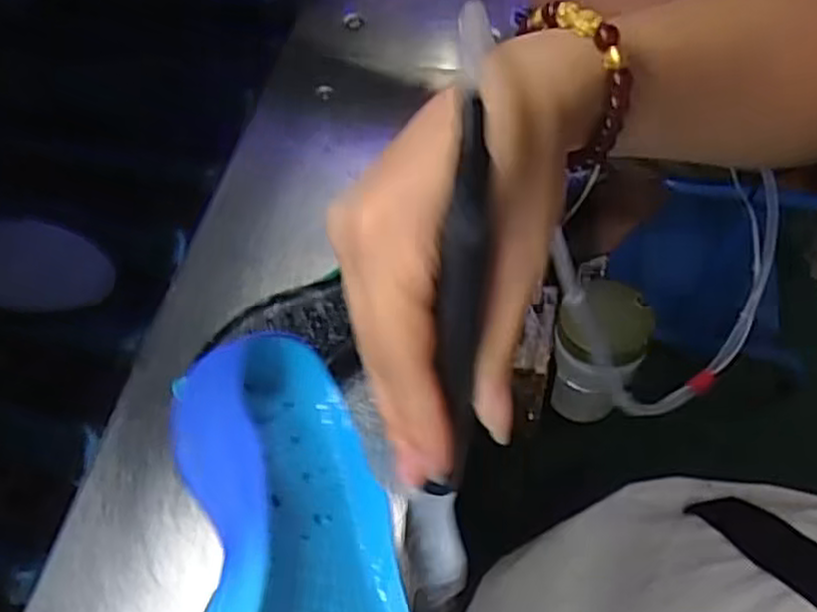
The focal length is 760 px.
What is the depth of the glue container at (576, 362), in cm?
63.9
